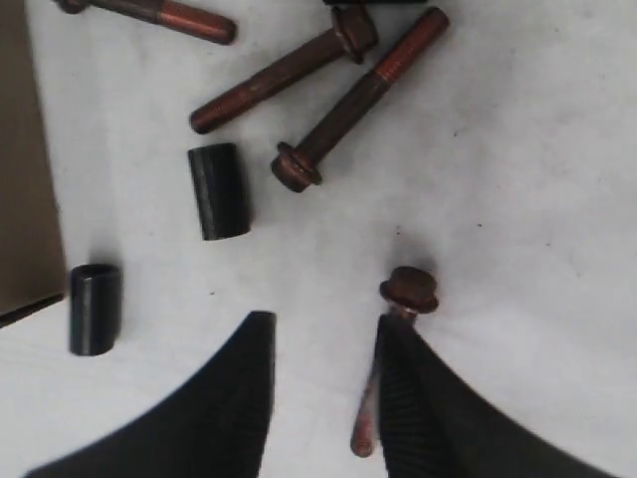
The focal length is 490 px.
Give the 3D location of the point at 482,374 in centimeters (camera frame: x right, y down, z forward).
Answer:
(5.8, 5.6, 17.5)

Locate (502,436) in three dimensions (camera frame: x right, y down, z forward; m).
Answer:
(0.025, 0.030, 0.069)

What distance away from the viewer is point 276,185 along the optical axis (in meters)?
0.183

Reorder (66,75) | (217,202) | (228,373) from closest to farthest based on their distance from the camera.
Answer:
(228,373) → (217,202) → (66,75)

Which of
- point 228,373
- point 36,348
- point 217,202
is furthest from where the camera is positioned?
point 36,348

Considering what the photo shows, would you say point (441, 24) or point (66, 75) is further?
point (66, 75)

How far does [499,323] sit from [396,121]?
3.06 inches

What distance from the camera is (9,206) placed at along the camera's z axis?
183 mm

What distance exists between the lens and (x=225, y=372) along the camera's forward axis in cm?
8.6

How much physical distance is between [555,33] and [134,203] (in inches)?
6.42

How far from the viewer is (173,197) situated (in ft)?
0.641

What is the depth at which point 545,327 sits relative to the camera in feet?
0.545

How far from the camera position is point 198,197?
0.174m

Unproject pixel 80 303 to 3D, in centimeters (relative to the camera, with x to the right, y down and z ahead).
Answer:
(-9.6, 3.4, 19.8)

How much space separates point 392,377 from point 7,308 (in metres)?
0.154

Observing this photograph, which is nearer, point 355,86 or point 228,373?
point 228,373

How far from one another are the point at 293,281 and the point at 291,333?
0.069 ft

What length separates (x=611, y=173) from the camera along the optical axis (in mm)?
154

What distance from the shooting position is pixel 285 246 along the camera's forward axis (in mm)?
186

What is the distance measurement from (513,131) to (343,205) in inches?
2.41

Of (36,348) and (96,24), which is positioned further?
(36,348)

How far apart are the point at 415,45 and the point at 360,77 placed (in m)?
0.022

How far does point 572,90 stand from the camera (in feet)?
0.501
